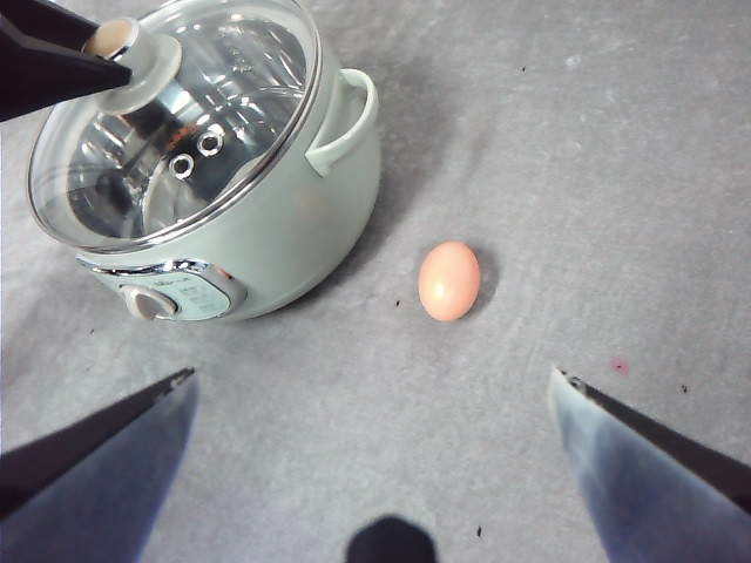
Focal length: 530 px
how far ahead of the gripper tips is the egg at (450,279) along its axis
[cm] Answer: 21.4 cm
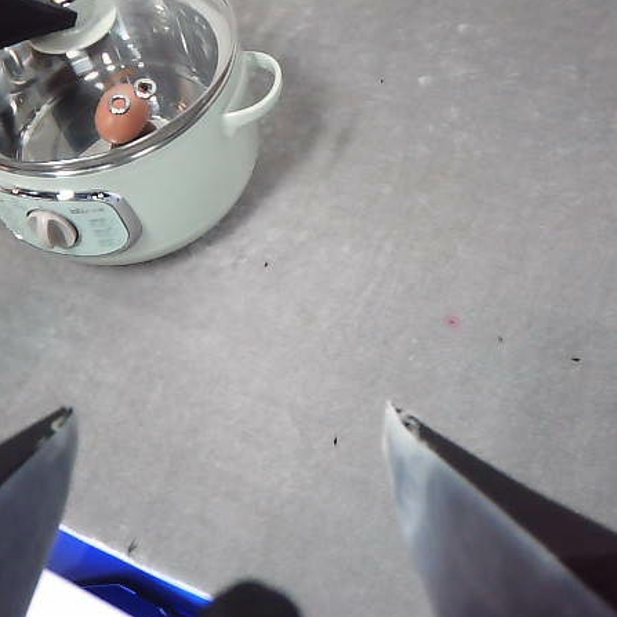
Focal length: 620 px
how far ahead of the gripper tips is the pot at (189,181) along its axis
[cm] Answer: 35.6 cm
